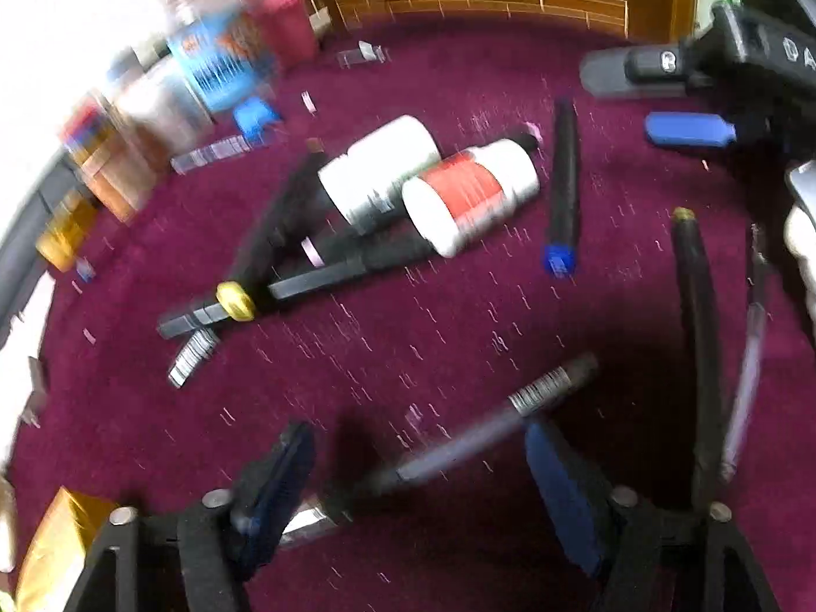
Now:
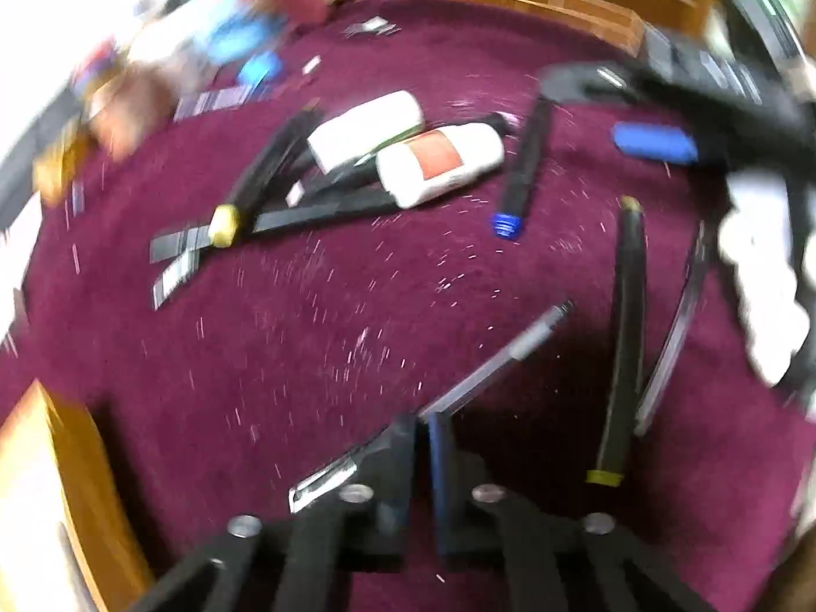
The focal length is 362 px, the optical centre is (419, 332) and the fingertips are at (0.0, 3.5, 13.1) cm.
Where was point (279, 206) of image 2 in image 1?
[297, 268]
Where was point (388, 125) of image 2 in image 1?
[407, 157]
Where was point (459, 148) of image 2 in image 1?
[493, 171]
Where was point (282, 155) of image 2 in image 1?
[291, 207]
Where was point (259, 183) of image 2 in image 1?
[271, 242]
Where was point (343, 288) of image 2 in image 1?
[384, 358]
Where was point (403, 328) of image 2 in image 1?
[462, 400]
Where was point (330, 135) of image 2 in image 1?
[342, 174]
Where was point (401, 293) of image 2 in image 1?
[453, 357]
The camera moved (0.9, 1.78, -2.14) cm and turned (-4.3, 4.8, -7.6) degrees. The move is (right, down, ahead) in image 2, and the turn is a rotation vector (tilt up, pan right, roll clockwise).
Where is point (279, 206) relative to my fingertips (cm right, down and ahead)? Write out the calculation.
Match in image 1: (297, 268)
Lens distortion: too large to triangulate
Depth by eye ≈ 18.9 cm
Right of the camera ≈ -8.1 cm
Down from the camera ≈ -7.3 cm
From the fingertips = (right, down, depth) - fingertips = (-8.1, -7.3, 18.9) - (0.0, 3.5, 13.1) = (-8.1, -10.8, 5.8) cm
Between the fingers? no
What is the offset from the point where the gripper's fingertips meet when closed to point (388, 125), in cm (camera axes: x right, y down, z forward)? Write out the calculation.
Match in image 1: (407, 157)
Lens distortion: too large to triangulate
Depth by eye ≈ 18.3 cm
Right of the camera ≈ -1.8 cm
Down from the camera ≈ -11.9 cm
From the fingertips = (right, down, depth) - fingertips = (-1.8, -11.9, 18.3) - (0.0, 3.5, 13.1) = (-1.8, -15.4, 5.2) cm
Between the fingers? no
